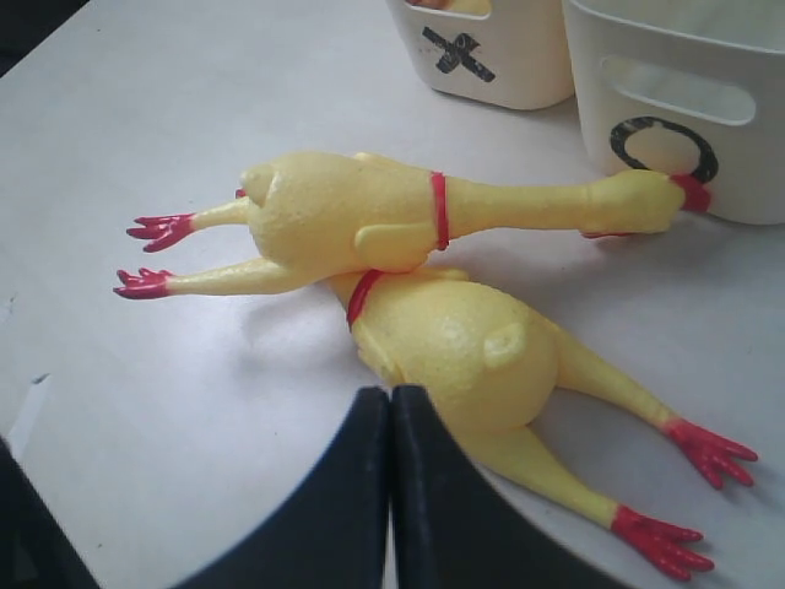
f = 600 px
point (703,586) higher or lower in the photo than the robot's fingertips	Lower.
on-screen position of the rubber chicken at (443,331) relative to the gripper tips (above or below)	Above.
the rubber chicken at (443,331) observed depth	31.6 centimeters.
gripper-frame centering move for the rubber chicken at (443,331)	Right by 3.0 centimeters / down by 6.8 centimeters.
